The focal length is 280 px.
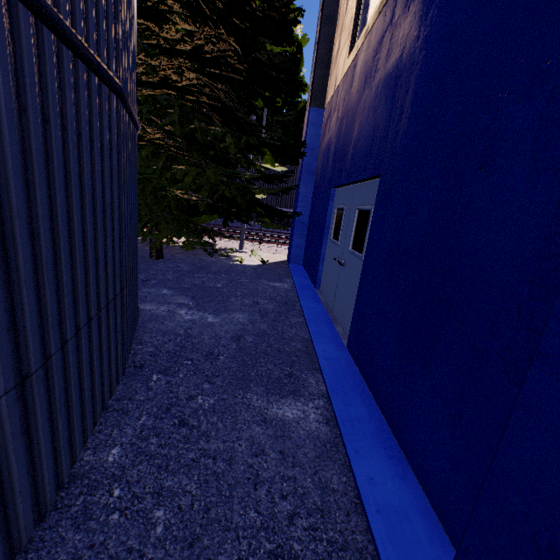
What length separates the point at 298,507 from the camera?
1950mm

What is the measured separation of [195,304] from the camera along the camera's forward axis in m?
5.31

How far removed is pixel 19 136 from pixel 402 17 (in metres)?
4.36

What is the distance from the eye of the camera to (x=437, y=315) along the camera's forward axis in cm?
218

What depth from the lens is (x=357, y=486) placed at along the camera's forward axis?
212 centimetres

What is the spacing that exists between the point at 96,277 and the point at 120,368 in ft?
4.02

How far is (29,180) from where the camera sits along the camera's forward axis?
1.37 m

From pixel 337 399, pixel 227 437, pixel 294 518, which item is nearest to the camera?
pixel 294 518

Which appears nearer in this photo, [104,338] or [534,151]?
[534,151]

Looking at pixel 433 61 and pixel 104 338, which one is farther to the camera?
pixel 433 61

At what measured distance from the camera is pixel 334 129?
22.6 feet

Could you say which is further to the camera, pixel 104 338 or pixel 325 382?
pixel 325 382

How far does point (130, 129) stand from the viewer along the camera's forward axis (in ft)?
10.4

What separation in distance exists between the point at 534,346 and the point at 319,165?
8.09 meters

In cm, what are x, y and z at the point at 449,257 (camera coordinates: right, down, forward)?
(128, -17, 211)

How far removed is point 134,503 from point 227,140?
6675 millimetres

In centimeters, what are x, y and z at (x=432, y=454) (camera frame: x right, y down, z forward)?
(112, 128, 206)

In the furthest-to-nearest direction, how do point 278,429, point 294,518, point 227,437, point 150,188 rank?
1. point 150,188
2. point 278,429
3. point 227,437
4. point 294,518

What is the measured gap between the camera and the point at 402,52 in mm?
3377

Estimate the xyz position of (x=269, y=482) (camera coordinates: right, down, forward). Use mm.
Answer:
(-82, 1516, 2096)

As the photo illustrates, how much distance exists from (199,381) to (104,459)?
113 centimetres

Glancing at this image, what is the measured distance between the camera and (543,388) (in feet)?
2.79

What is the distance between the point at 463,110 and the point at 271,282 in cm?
580
